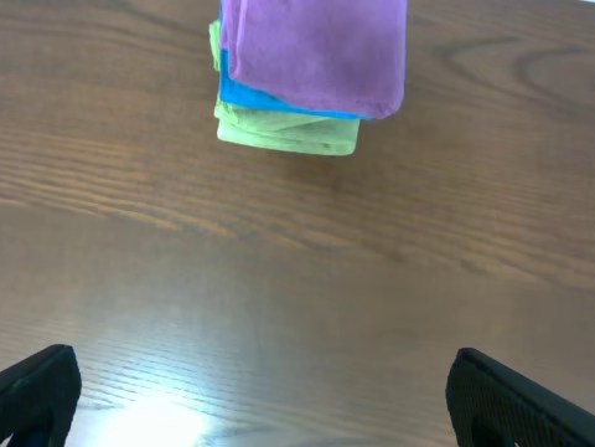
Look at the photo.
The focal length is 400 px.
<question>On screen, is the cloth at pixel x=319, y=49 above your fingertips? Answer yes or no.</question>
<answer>Yes.</answer>
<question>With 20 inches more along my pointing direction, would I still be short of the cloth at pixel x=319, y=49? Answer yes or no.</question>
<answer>No.</answer>
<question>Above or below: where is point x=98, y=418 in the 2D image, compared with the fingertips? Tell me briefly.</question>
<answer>Point x=98, y=418 appears below the fingertips in the 2D image.</answer>
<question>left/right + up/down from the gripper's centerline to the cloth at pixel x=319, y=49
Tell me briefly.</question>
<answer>Roughly 1.9 inches right and 2.2 inches up.</answer>
